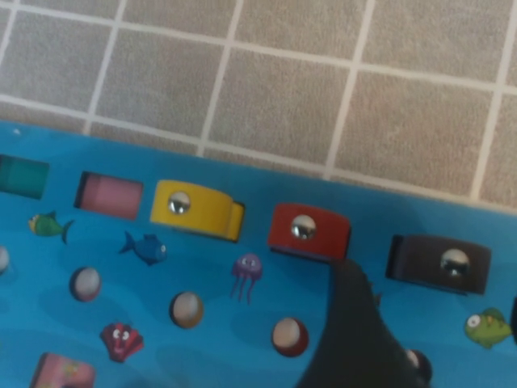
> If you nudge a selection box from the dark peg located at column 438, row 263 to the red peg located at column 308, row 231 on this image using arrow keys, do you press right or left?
left
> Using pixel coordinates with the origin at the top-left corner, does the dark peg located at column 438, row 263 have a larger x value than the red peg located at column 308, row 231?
yes
